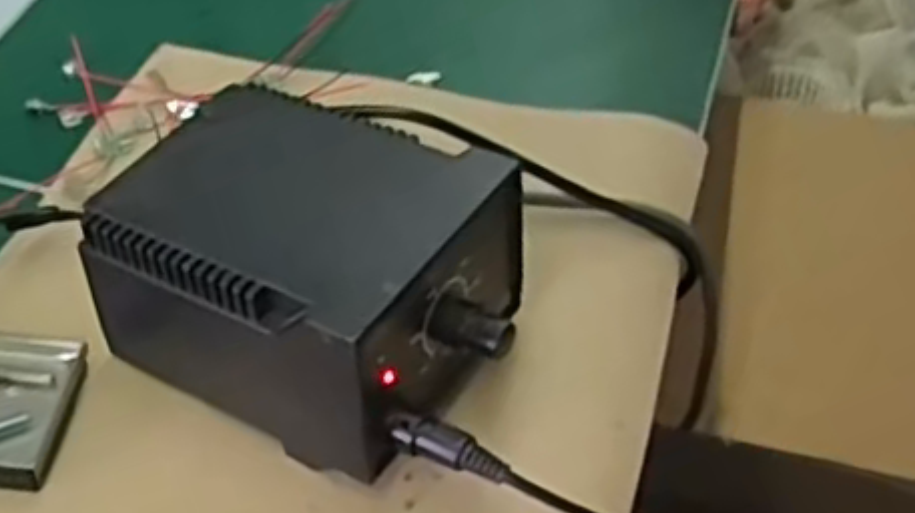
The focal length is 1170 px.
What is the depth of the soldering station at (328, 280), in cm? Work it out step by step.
Edge pixels: (82, 218), (510, 343)
True size ≈ 18.0 cm
Size in pixels = √((510 - 82)² + (343 - 218)²) = 446 px
Depth = focal length × true size / size in pixels = 1170 × 18.0 / 446 = 47.2 cm
